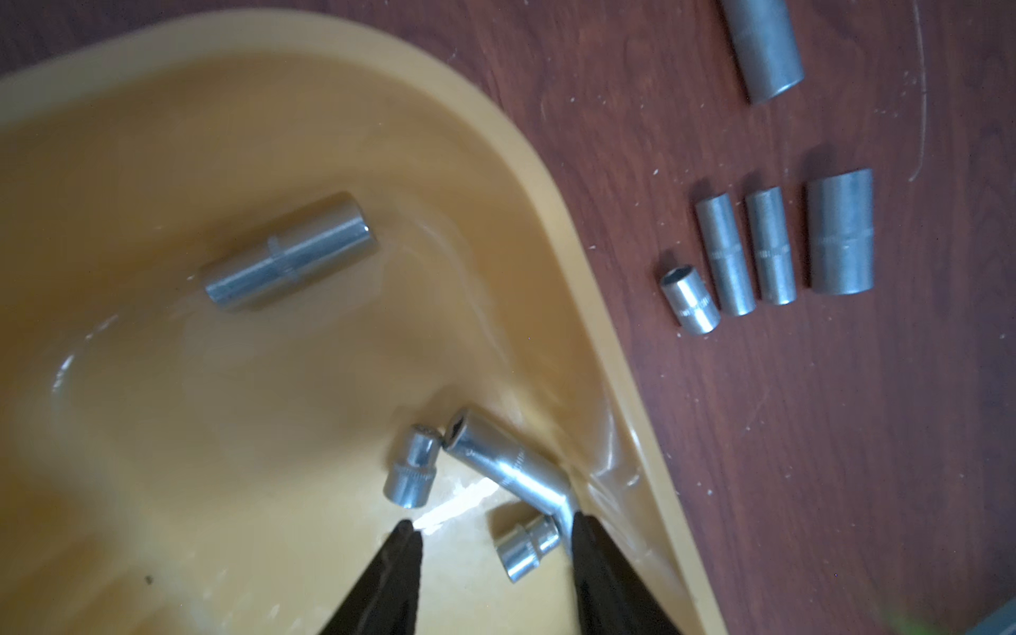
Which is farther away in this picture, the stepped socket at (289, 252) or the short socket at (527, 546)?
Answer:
The short socket
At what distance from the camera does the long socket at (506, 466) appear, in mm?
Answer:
132 mm
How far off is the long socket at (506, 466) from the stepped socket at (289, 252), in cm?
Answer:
9.9 cm
